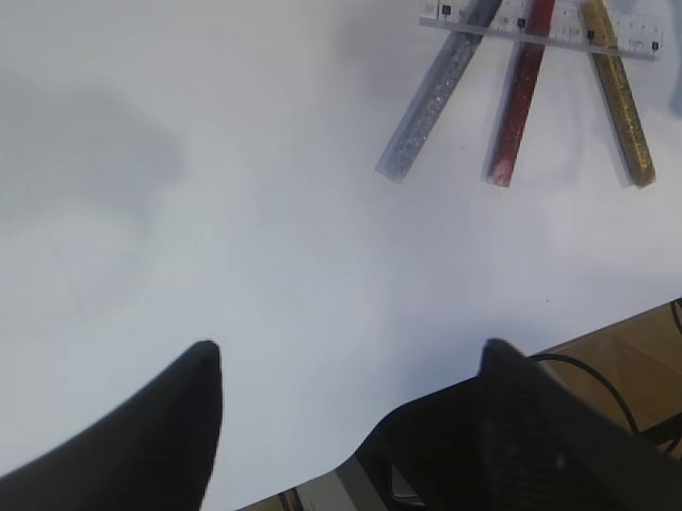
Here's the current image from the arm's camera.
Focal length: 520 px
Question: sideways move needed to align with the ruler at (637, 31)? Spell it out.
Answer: Nineteen centimetres right.

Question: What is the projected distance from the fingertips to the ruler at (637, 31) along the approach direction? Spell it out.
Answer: Twenty-seven centimetres.

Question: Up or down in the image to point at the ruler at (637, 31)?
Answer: Up.

